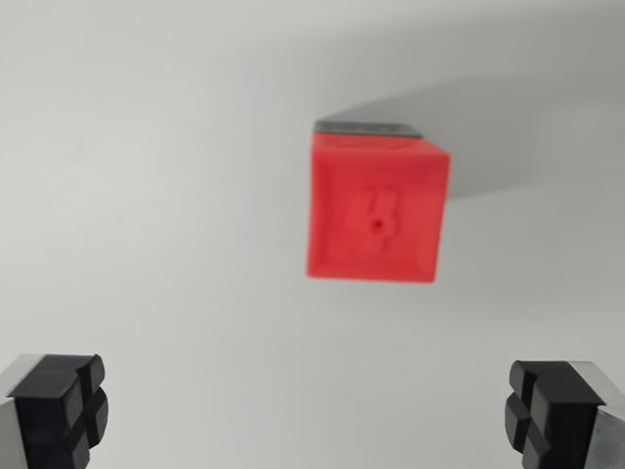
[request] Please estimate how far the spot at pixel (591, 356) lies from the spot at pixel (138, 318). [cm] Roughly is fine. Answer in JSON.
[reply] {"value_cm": 30}
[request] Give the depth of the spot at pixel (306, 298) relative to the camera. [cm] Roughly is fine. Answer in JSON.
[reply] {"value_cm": 33}
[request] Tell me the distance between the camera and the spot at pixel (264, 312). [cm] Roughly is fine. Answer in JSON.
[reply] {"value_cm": 33}
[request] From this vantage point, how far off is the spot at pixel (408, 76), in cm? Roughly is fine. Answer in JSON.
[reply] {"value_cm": 29}
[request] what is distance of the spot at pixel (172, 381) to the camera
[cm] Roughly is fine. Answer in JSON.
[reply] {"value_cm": 34}
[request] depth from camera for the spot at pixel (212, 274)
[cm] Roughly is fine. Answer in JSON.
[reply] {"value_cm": 32}
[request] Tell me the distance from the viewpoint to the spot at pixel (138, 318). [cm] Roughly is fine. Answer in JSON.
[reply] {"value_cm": 33}
